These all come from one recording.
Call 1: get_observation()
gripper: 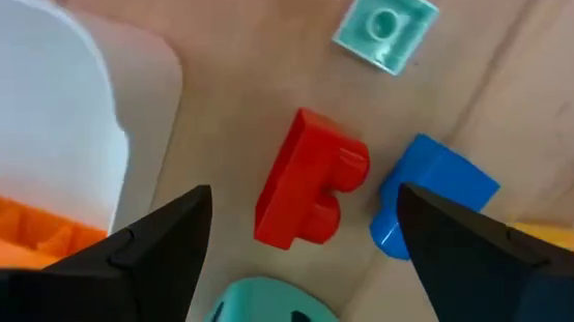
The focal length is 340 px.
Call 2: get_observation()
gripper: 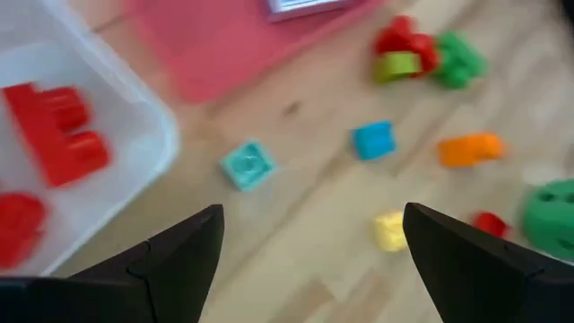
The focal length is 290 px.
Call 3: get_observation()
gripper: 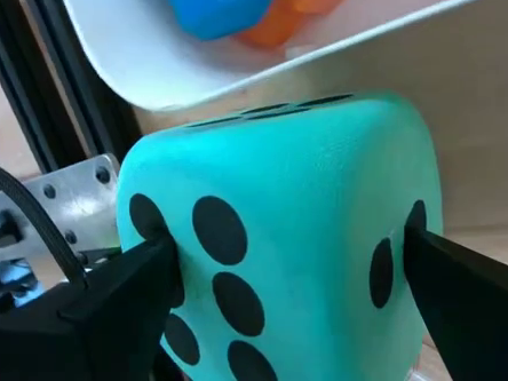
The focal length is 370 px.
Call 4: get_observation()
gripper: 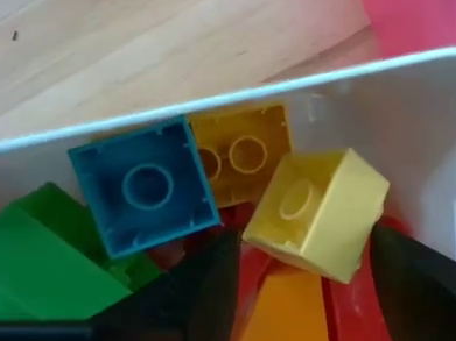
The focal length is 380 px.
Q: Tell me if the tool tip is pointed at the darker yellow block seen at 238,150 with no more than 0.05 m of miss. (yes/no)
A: Yes.
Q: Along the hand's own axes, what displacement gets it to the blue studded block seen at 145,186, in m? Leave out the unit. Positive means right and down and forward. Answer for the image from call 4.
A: (-0.047, -0.016, +0.003)
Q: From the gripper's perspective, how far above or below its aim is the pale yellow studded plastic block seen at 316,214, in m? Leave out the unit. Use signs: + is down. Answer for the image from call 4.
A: -0.012
